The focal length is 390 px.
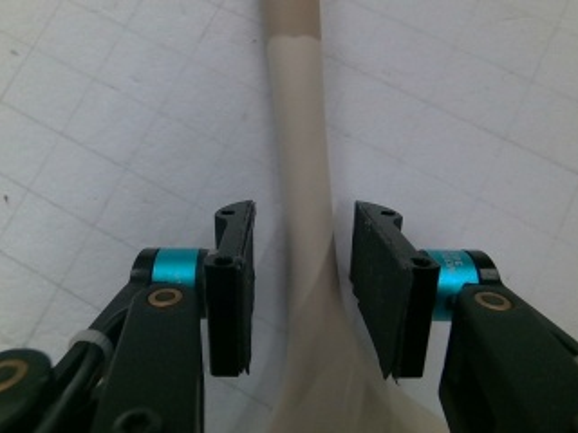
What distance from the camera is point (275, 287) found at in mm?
109

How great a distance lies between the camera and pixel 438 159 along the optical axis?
0.12 metres

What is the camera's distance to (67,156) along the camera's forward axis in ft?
0.38

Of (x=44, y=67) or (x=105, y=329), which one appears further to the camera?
(x=44, y=67)

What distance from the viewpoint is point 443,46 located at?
0.12m

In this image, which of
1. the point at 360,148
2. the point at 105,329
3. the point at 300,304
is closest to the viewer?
the point at 105,329

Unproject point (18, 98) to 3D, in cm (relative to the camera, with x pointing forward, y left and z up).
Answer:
(11.8, 8.5, 3.7)

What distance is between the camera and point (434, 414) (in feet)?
0.33

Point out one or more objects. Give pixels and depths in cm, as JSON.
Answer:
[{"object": "spatula", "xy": [307, 181], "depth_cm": 11.5}]

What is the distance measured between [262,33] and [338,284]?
3.18 inches

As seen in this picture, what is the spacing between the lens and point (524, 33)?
4.88 inches

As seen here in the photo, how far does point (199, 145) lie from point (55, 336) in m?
0.07

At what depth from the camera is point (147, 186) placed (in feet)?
0.38

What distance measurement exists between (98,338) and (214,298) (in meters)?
0.02

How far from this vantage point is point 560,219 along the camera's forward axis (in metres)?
0.12

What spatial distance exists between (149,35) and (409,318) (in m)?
0.11

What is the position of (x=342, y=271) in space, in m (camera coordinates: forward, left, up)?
(0.099, -0.013, -0.014)

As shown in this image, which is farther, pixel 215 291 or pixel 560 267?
pixel 560 267
